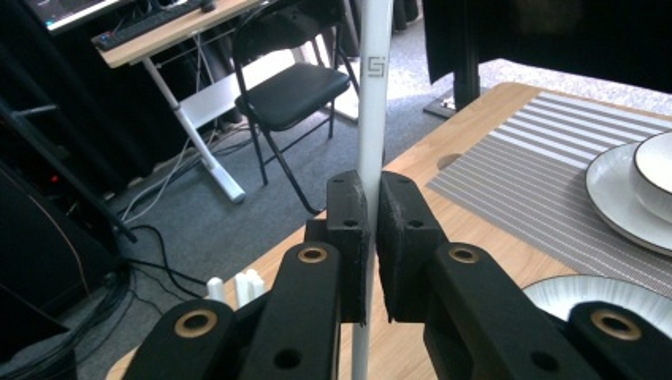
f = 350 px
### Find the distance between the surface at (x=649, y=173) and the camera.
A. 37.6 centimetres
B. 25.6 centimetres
A

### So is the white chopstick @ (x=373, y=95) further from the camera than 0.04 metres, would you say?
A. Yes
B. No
A

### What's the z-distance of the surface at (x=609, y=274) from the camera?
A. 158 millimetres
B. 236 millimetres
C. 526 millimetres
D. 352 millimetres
D

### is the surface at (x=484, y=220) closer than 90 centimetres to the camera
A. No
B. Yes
B

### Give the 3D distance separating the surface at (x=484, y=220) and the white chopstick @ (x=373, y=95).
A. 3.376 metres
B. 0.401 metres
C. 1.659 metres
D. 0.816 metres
B

